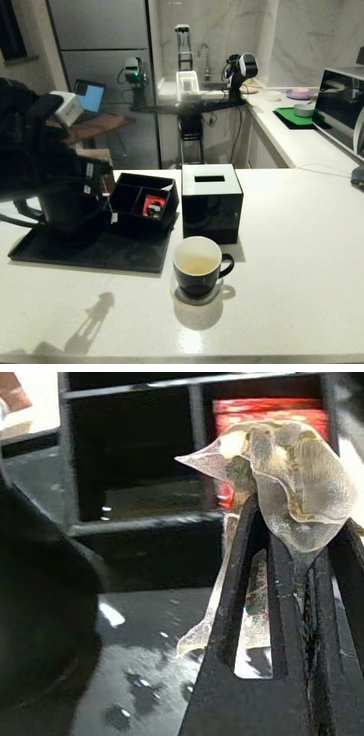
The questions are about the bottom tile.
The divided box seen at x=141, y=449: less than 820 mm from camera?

Yes

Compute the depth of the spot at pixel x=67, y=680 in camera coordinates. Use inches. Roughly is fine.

Roughly 14 in

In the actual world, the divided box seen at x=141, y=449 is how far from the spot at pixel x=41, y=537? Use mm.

Roughly 104 mm

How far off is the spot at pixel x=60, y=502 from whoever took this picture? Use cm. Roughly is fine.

Roughly 41 cm

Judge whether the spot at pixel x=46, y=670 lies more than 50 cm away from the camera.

No

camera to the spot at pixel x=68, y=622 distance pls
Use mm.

Roughly 346 mm

